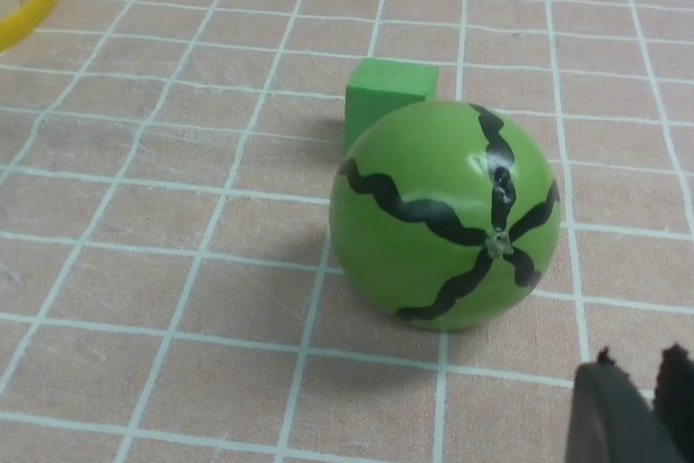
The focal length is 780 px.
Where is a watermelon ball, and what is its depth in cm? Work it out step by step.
Pixel: (444, 215)
Endpoints: (339, 169), (551, 261)
Apparent size = √((551 − 339)² + (261 − 169)²) = 231 px
Physical size ≈ 7.4 cm
Depth = focal length × physical size ÷ apparent size = 780 × 7.4 ÷ 231 = 25.0 cm
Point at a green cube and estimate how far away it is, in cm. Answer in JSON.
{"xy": [391, 85], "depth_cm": 32.9}
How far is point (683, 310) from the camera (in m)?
0.29
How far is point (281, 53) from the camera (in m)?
0.42
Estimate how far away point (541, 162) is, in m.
0.25
